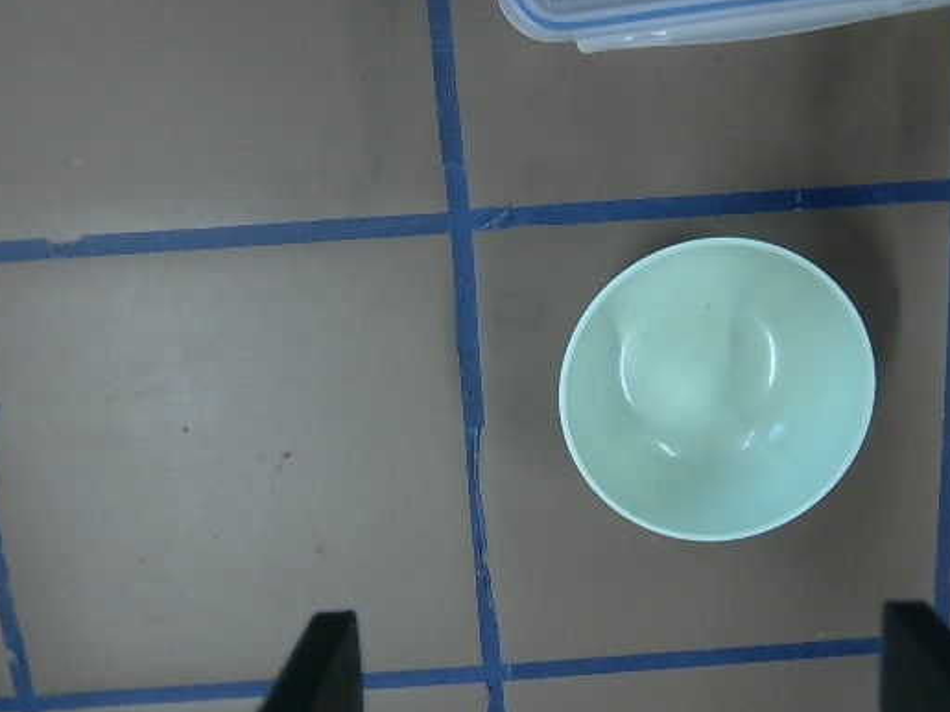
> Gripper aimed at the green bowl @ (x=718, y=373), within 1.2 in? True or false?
False.
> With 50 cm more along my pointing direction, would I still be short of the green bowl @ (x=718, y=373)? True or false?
False.
